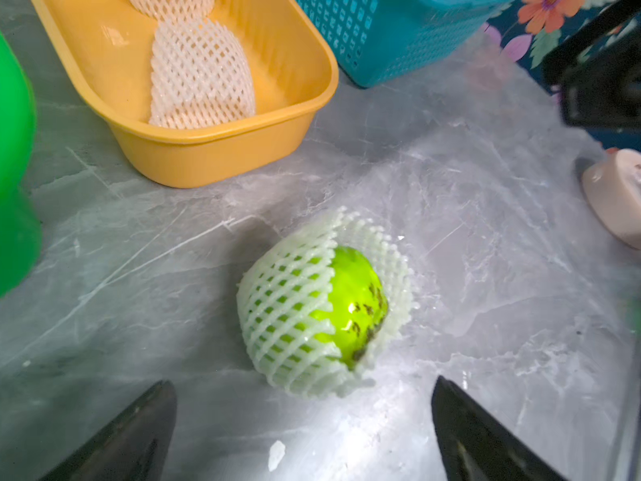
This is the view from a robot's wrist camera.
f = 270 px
Q1. So is the yellow tray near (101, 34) left of the fingers, or right of them?
A1. Left

Q2. depth of the yellow tray
A rough figure will do.
A2. 222 millimeters

Q3. Seen from my wrist camera, is the yellow tray above or below my line, and how far? A rough figure will do.
A3. Up 132 millimeters

